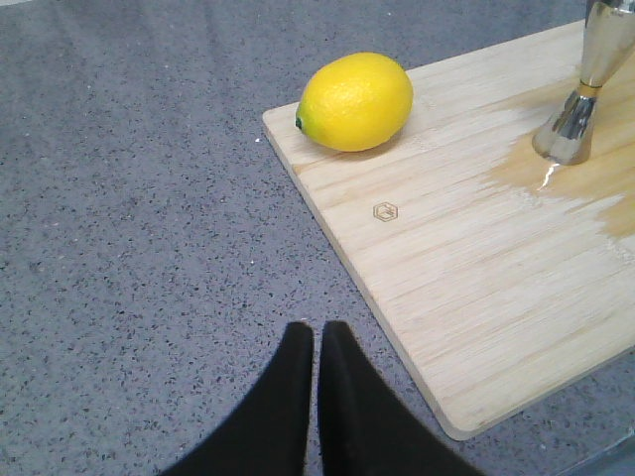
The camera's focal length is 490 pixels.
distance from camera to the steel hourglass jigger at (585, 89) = 12.9 in
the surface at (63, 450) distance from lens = 9.7 in
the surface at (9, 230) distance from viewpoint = 13.4 in
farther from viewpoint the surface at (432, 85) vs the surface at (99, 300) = The surface at (432, 85)
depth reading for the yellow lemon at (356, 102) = 12.5 in
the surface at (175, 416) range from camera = 10.1 in
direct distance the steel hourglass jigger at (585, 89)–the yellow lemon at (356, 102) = 6.0 in
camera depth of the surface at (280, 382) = 3.3 in
